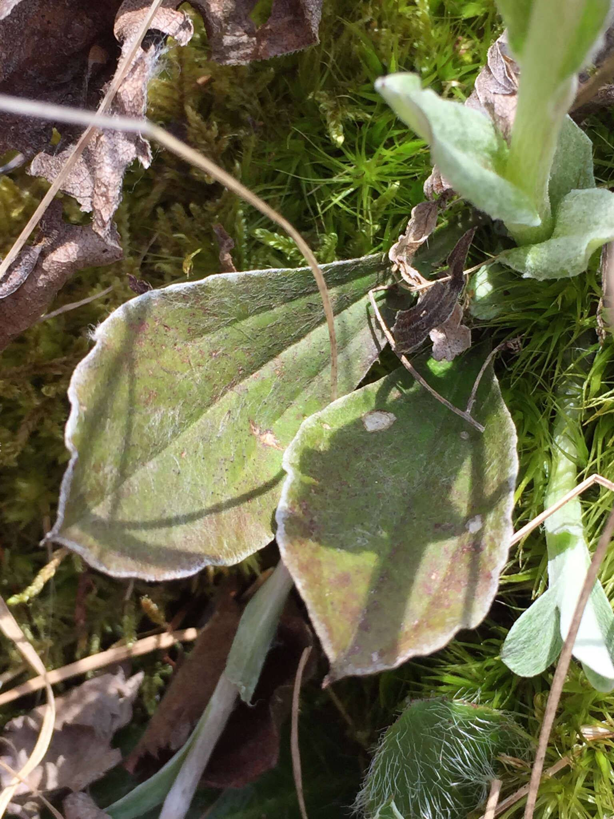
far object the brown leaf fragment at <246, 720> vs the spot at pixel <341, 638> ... brown leaf fragment at <246, 720>
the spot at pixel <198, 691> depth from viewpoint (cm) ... 11.6
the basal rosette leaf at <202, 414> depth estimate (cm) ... 10.2
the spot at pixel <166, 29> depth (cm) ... 10.1
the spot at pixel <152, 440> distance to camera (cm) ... 9.8
